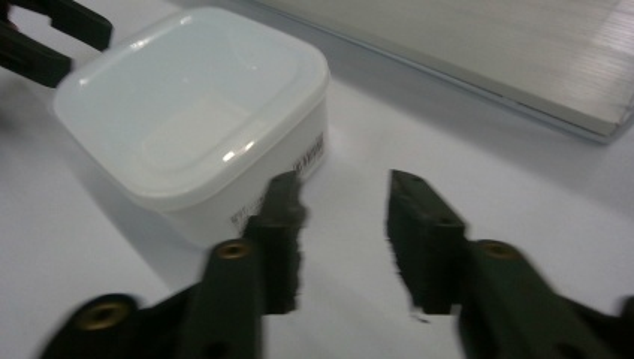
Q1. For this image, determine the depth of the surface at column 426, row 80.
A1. Somewhere near 0.240 m.

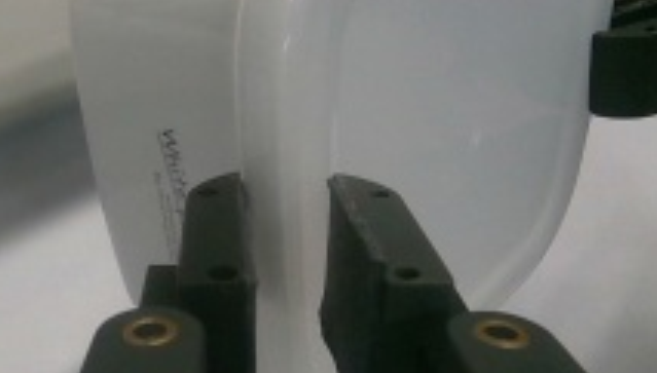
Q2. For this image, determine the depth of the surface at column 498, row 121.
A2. Somewhere near 0.185 m.

